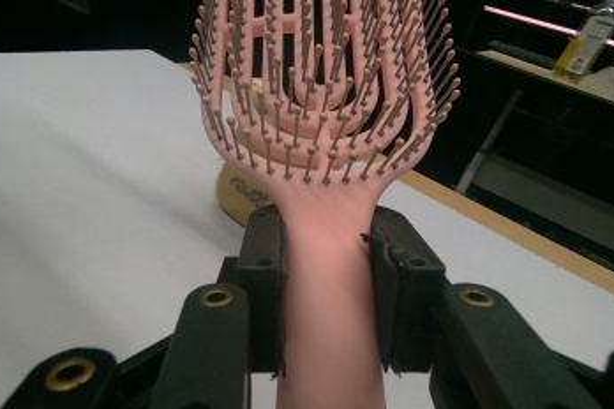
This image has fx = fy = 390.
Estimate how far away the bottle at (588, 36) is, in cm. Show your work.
Physical span ≈ 6.9 cm
Endpoints: (579, 30), (602, 46)
Apparent span = √((602 − 579)² + (46 − 30)²) = 28 px
Depth = focal length × physical span / apparent span = 390 × 6.9 / 28 = 96.1 cm
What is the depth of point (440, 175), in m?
1.664
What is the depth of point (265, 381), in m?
0.189
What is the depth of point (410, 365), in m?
0.080
